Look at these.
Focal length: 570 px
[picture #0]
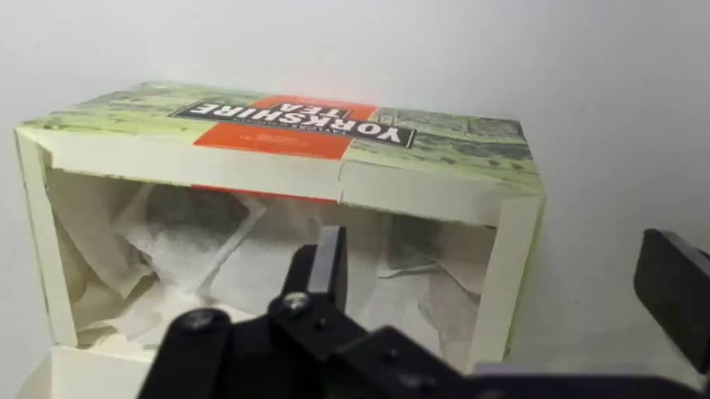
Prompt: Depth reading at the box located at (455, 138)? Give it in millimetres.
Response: 296 millimeters

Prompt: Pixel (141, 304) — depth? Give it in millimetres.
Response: 354 millimeters

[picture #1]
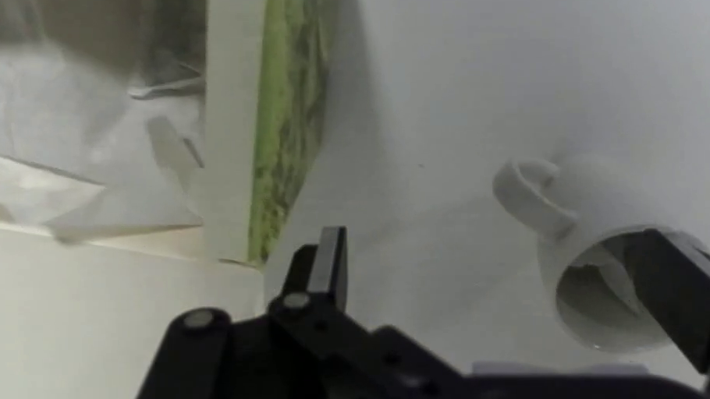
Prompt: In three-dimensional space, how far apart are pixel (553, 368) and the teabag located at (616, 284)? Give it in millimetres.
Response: 157 millimeters

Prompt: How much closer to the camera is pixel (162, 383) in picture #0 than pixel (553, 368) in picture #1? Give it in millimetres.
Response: 303 millimeters

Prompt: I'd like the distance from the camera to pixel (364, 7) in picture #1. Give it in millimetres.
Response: 295 millimeters

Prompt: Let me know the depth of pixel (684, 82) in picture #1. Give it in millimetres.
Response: 291 millimeters

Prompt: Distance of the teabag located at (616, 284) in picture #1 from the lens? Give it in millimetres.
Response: 265 millimeters

